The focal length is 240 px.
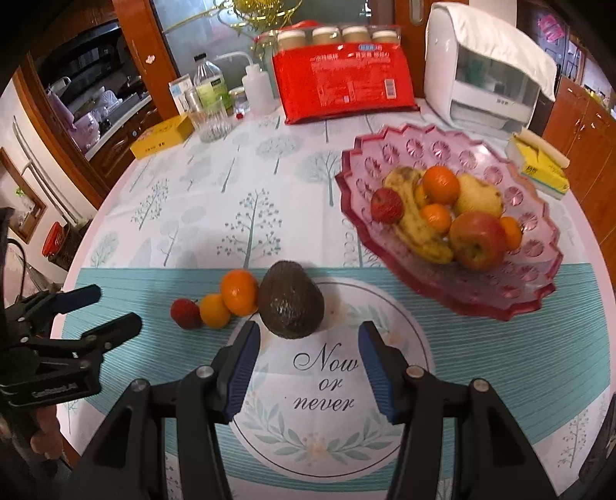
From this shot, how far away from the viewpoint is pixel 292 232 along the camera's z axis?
0.28 meters

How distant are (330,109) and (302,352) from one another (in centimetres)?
41.5

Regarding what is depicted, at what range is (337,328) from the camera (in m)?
0.21

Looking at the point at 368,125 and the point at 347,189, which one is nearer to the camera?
the point at 347,189

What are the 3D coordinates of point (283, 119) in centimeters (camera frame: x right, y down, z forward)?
(-5.3, -31.1, 43.3)

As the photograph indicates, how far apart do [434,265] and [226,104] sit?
57.6 cm

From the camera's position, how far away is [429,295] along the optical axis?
0.491 feet

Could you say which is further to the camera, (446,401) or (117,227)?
(117,227)

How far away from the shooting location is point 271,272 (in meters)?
0.21

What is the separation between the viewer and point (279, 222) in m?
0.29

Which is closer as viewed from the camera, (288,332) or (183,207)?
(288,332)

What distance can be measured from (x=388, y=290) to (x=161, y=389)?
0.692ft

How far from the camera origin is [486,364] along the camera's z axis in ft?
0.56

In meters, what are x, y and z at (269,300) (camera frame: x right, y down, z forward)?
(-0.032, 0.029, 0.187)

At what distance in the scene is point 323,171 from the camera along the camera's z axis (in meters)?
0.33

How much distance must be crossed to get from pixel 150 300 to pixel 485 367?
39.7 centimetres

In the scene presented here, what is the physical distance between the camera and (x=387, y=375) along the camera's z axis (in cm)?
7.7
